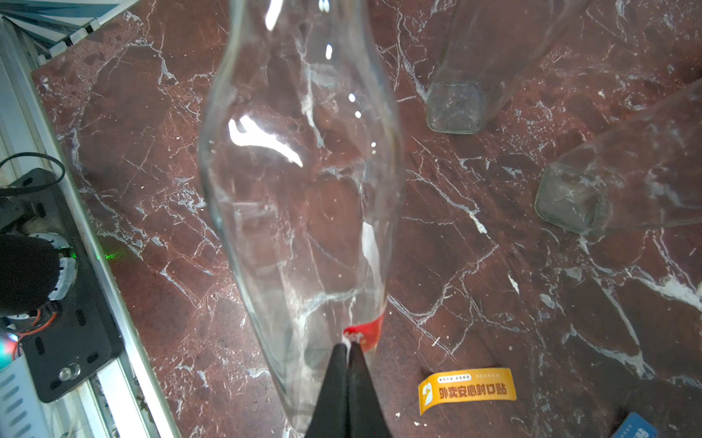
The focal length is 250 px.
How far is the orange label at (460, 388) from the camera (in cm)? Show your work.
True size ≈ 7.4 cm
Edge pixels: (418, 395), (513, 381)
Size in the image = √((513 − 418)² + (395 − 381)²) = 96 px
Distance = focal length × true size / size in the image = 250 × 7.4 / 96 = 19.3 cm
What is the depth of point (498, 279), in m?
0.21
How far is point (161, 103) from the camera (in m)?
0.27
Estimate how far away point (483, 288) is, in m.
0.21
